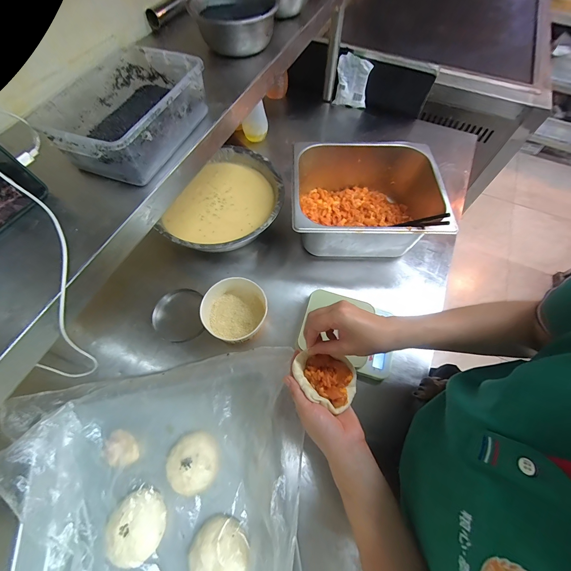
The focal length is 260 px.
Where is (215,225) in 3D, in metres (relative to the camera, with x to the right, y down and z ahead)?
(-0.166, -0.142, 0.619)

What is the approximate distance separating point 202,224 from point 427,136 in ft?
2.623

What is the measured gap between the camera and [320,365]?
15.36 inches

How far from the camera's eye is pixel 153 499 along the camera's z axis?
1.350ft

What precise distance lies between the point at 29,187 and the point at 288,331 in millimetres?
472

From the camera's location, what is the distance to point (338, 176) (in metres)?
0.702

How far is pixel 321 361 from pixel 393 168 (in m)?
0.532

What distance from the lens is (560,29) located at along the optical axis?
4.022ft

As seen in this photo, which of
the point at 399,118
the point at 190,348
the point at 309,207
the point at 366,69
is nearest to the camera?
the point at 190,348

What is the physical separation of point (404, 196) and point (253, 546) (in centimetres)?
78.7

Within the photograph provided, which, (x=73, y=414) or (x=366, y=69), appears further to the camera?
(x=366, y=69)

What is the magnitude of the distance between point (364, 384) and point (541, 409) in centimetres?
33.7

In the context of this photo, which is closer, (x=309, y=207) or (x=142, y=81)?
(x=142, y=81)

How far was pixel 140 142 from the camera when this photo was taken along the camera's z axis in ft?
1.053

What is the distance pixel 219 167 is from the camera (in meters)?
0.702

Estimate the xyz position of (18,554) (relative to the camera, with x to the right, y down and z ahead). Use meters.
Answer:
(-0.380, 0.384, 0.374)

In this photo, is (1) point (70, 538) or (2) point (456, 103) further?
(2) point (456, 103)

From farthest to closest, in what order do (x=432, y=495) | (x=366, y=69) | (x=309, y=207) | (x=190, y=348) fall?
(x=366, y=69)
(x=309, y=207)
(x=190, y=348)
(x=432, y=495)

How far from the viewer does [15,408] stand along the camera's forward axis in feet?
1.384

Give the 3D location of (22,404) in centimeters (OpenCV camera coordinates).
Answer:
(-43.0, 19.3, 42.8)

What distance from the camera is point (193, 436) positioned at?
44.9cm

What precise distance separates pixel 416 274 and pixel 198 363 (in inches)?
21.57

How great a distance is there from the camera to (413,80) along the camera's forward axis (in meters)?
0.832
